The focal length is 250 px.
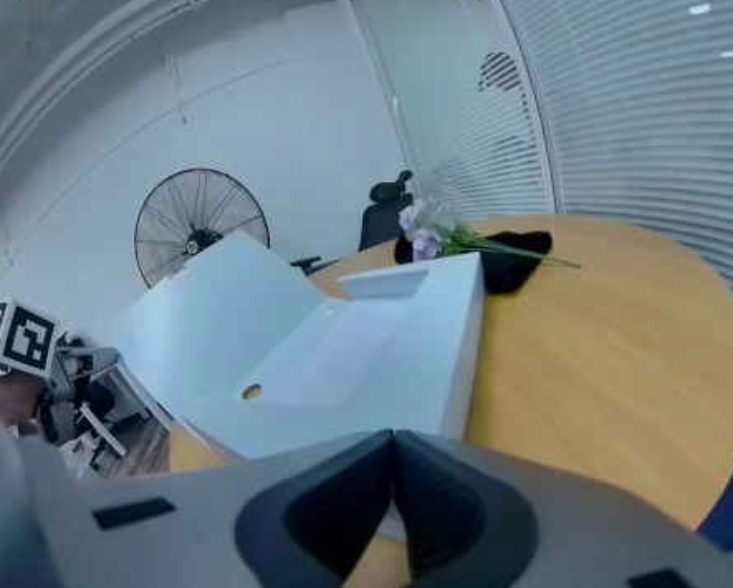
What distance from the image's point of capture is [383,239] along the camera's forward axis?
1393 millimetres

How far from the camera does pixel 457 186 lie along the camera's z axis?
3.726 ft

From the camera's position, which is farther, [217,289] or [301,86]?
[301,86]

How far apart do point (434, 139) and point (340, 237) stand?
0.913 m

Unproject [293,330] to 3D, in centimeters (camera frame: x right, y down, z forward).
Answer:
(-12.5, 6.1, 41.9)

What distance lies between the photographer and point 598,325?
18.7 centimetres

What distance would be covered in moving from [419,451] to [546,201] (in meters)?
0.844

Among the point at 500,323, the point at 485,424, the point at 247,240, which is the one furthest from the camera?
the point at 247,240

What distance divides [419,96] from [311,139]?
798 mm

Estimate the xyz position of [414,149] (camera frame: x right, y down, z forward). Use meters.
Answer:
(0.279, -0.902, 1.422)

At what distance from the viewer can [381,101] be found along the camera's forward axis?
1.501 meters

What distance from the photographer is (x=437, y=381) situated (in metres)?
0.136

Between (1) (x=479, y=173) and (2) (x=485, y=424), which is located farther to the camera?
(1) (x=479, y=173)

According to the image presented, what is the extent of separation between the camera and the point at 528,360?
0.193 metres

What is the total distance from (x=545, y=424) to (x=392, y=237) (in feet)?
4.046

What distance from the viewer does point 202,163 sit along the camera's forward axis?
5.110 feet

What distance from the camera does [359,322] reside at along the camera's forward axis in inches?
14.09

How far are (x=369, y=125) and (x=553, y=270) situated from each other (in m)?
1.698

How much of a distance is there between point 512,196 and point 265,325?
90.1 cm

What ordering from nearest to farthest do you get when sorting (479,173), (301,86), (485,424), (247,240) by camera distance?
(485,424)
(247,240)
(479,173)
(301,86)

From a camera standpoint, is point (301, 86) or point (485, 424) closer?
point (485, 424)

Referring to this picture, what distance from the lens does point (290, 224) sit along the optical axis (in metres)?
1.734

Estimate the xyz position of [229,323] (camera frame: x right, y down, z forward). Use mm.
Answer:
(-220, 45, 378)
